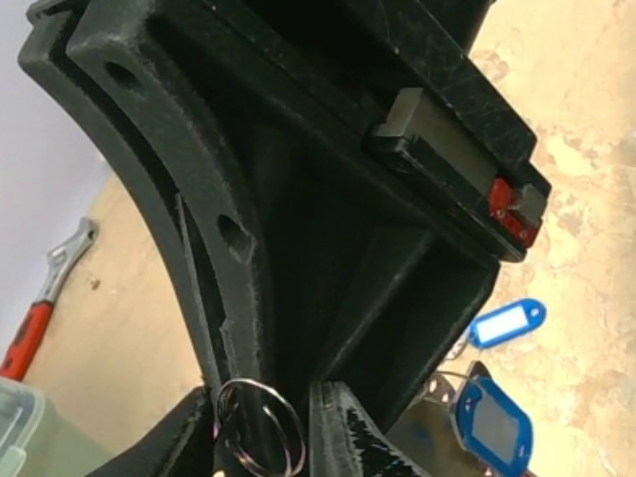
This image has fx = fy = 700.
[request] Is the distance from the camera to the spot at <555, 393> smaller than the distance from the camera to the spot at <459, 312>?
[reply] No.
[request] Find the distance between the spot at <38, 403> and the camera. (Unit: metres) Answer in a sentence.
[reply] It's 0.449 meters away.
[request] Work out how far the spot at <38, 403> is from the spot at <555, 393>. (Unit: metres) Answer in a sentence.
[reply] I'd say 0.323 meters.
